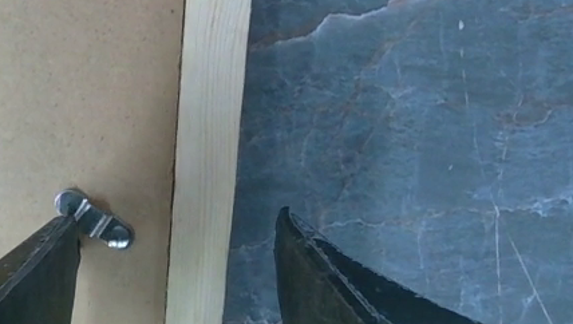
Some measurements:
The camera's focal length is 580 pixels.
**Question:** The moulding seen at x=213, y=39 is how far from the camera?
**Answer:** 14.7 cm

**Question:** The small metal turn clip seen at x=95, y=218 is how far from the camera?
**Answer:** 15.5 cm

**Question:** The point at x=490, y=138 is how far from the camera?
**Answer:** 16.6 cm

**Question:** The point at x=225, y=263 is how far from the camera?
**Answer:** 16.0 cm

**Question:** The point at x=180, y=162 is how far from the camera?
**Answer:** 15.3 cm

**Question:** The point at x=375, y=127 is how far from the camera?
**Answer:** 16.1 cm

